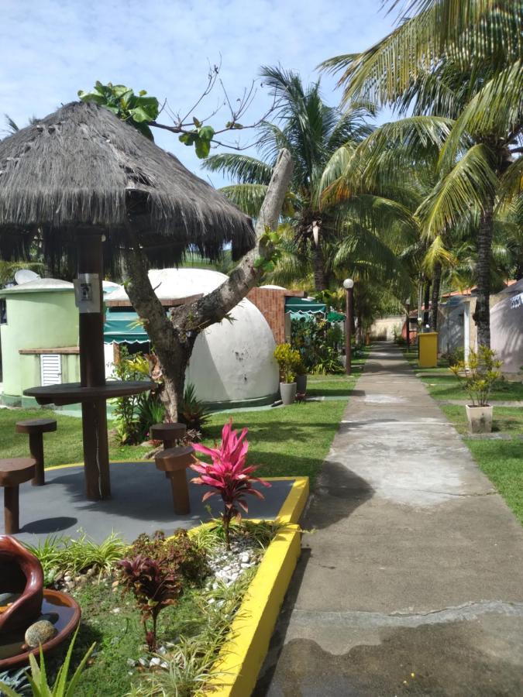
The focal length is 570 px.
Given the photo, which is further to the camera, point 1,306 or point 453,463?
point 1,306

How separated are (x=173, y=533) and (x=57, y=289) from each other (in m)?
10.5

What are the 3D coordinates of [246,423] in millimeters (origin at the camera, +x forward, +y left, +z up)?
(11008, 283, -1440)

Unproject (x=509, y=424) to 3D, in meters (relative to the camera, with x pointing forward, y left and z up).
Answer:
(9.88, -4.28, -1.31)

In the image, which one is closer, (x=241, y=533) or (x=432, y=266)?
(x=241, y=533)

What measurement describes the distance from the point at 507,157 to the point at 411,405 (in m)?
6.20

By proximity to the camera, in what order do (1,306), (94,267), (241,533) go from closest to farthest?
1. (241,533)
2. (94,267)
3. (1,306)

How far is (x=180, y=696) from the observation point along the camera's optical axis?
2.55 meters

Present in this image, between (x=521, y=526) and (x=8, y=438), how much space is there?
8.42 metres

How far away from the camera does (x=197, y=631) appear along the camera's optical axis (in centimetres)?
315

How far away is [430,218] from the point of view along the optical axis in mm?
12219

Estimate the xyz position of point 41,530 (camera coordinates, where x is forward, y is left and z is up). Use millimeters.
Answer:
(4758, 1832, -1512)

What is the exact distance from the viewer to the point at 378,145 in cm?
1355

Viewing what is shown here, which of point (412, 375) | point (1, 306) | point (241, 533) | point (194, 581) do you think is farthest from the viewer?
point (412, 375)

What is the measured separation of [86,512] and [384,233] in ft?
55.3

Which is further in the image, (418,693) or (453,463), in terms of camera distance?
(453,463)

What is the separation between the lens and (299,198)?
64.0 ft

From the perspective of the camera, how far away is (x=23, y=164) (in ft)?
16.0

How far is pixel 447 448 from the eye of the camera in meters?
8.34

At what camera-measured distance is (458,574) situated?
13.8 feet

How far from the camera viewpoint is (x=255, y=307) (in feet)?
46.1

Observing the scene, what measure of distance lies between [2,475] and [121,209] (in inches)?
90.7

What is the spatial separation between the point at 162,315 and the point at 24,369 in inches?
263
